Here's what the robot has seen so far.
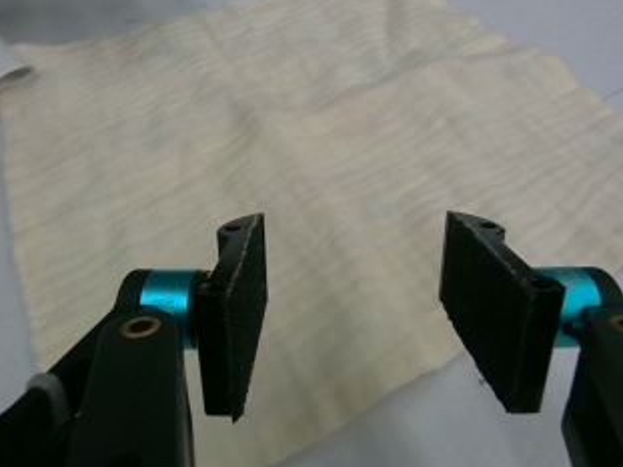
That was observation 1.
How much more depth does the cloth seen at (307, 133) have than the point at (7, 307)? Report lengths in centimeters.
4.9

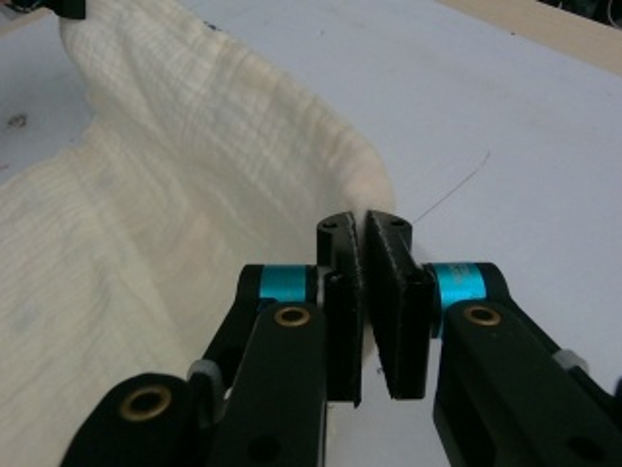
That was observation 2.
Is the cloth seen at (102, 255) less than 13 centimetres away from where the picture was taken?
Nope.

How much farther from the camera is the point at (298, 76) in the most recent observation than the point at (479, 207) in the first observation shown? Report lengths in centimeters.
13.7

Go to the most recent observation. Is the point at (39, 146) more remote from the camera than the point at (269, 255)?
Yep.

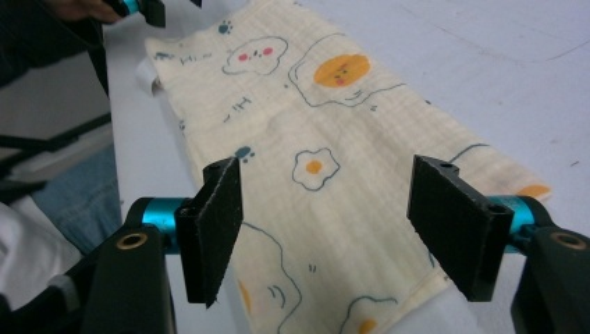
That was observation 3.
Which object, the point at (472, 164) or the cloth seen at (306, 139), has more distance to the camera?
cloth seen at (306, 139)

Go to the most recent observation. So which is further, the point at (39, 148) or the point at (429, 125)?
point at (39, 148)

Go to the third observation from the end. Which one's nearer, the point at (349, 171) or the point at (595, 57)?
point at (349, 171)

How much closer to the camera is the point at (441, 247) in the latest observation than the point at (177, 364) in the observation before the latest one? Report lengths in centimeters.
11.9

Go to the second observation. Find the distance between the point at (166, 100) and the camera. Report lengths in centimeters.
23.5

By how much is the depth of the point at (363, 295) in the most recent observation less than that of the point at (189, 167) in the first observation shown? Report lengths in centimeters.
8.5

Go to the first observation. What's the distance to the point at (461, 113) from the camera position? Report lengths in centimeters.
22.6

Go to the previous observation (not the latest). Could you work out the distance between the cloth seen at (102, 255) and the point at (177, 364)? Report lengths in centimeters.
9.1

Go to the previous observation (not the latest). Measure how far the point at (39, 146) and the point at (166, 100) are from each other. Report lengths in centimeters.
15.6

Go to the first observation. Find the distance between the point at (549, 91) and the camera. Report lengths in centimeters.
23.1

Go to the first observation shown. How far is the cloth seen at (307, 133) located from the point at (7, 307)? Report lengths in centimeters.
15.4

